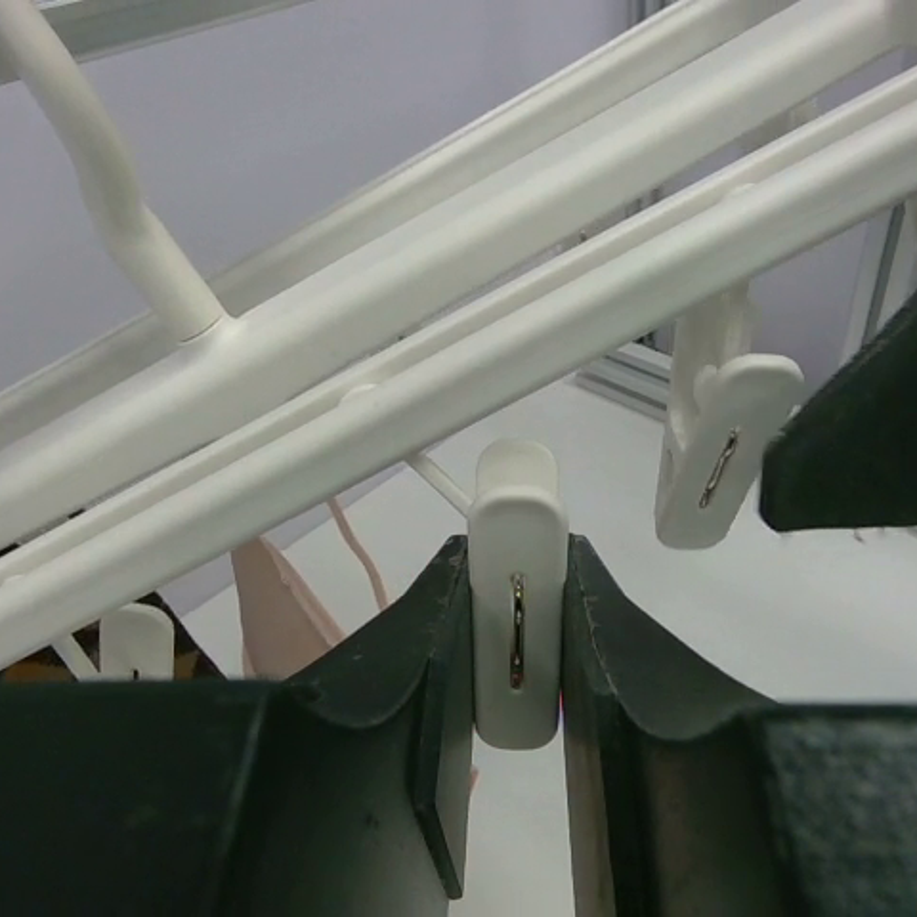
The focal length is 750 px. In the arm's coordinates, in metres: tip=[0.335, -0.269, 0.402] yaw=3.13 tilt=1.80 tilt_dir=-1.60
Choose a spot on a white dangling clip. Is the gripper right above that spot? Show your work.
White dangling clip: at (516, 516)
Spot straight below the gripper: (517, 555)
Gap right in the image ≈ 0.003 m
Gap up in the image ≈ -0.025 m, ignoring height (the point only appears above the landing spot because of the viewpoint)
Image right, in the arm's axes = (cos(yaw), sin(yaw)) = (cos(3.13), sin(3.13)) = (-1.000, 0.012)
Image up, in the arm's axes = (-sin(yaw), cos(yaw)) = (-0.012, -1.000)
Move = gap right * image right + gap up * image up = 0.003 * (-1.000, 0.012) + (-0.025) * (-0.012, -1.000) = (-0.003, 0.025) m
Goal = tip + move = (0.335, -0.269) + (-0.003, 0.025) = (0.332, -0.244) m
Distance to move = sqrt((-0.003)^2 + 0.025^2) = 0.025 m
Lined up (within 0.02 m)? 0.025 >= 0.02, so no
